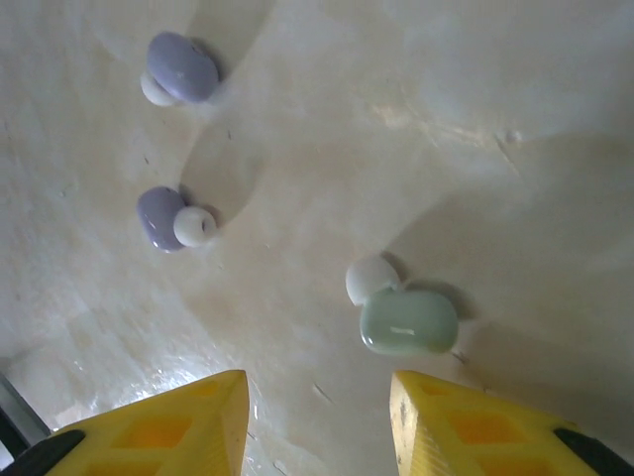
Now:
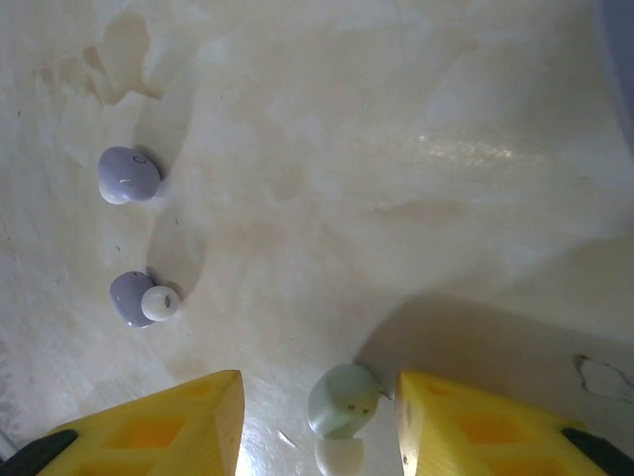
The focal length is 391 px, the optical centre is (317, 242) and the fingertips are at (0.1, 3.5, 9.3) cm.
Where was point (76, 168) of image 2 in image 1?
[107, 59]
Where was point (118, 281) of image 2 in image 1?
[147, 195]
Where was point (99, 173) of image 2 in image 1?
[147, 60]
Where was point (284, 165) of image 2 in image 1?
[390, 76]
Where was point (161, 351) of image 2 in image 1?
[181, 283]
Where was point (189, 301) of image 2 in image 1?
[227, 229]
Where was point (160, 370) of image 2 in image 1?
[176, 303]
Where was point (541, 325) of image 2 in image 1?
out of view
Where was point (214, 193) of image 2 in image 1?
[285, 105]
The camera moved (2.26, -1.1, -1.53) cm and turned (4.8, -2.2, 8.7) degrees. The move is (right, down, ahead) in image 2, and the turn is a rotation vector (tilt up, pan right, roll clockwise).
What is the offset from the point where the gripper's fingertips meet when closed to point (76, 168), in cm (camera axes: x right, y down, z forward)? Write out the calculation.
Same point in image 1: (107, 59)
Lens distortion: small
Without the rotation = (107, 59) rotated by (-4.8, 2.2, -8.7) degrees = (111, 131)
Shift in y = 131 - 168 = -37 px
Pixels from centre = 131 - 242 = -111 px
Depth = (focal length × move down - pixels from centre × move ahead) / shift = (391 × (-1.1) - (-111) × (-1.53)) / (-37) = (-430.1 - 169.83) / (-37) = -599.93 / (-37) = 16.2 cm
Right of the camera = (x - centre x) × depth / focal length = (76 - 317) × 16.2 / 391 = -10.0 cm
Down from the camera = (y - centre y) × depth / focal length = (168 - 242) × 16.2 / 391 = -3.1 cm
From the fingertips = (right, down, depth) - fingertips = (-10.0, -3.1, 16.2) - (0.1, 3.5, 9.3) = (-10.1, -6.6, 6.9) cm
Would closing now pinch that exact spot? no
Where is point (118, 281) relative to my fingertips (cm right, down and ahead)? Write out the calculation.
Same point in image 1: (147, 195)
Lens distortion: small
Without the rotation = (147, 195) rotated by (-4.8, 2.2, -8.7) degrees = (163, 253)
Shift in x = 163 - 118 = 45 px
Pixels from centre = 163 - 317 = -154 px
Depth = (focal length × move right - pixels from centre × move ahead) / shift = (391 × 2.26 - (-154) × (-1.53)) / 45 = (883.66 - 235.62) / 45 = 648.04 / 45 = 14.4 cm
Right of the camera = (x - centre x) × depth / focal length = (118 - 317) × 14.4 / 391 = -7.3 cm
Down from the camera = (y - centre y) × depth / focal length = (281 - 242) × 14.4 / 391 = 1.4 cm
From the fingertips = (right, down, depth) - fingertips = (-7.3, 1.4, 14.4) - (0.1, 3.5, 9.3) = (-7.4, -2.1, 5.1) cm
Would closing now pinch that exact spot? no
